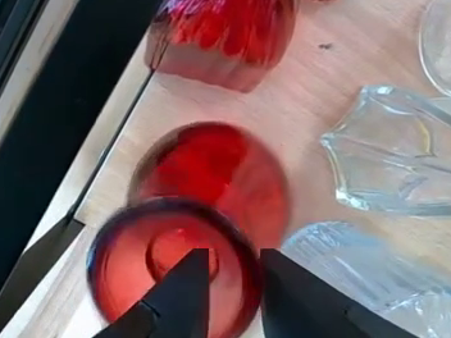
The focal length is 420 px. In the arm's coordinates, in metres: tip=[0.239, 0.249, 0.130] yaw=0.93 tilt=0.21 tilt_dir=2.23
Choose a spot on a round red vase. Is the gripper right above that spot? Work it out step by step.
Round red vase: pixel (186, 242)
Going straight down, the gripper lands at: (211, 205)
Gap right in the image: about -0.014 m
Gap up in the image: about 0.007 m, after correcting for the viewing angle (in raw pixels, the point is below the landing spot)
Image right, in the arm's axes = (cos(yaw), sin(yaw)) = (cos(0.93), sin(0.93)) = (0.598, 0.802)
Image up, in the arm's axes = (-sin(yaw), cos(yaw)) = (-0.802, 0.598)
Move = gap right * image right + gap up * image up = -0.014 * (0.598, 0.802) + 0.007 * (-0.802, 0.598) = (-0.014, -0.007) m
New position = tip + move = (0.239, 0.249) + (-0.014, -0.007) = (0.225, 0.242) m
Length of the move = sqrt((-0.014)^2 + (-0.007)^2) = 0.016 m
Lined up (within 0.02 m)? 0.016 < 0.02, so yes
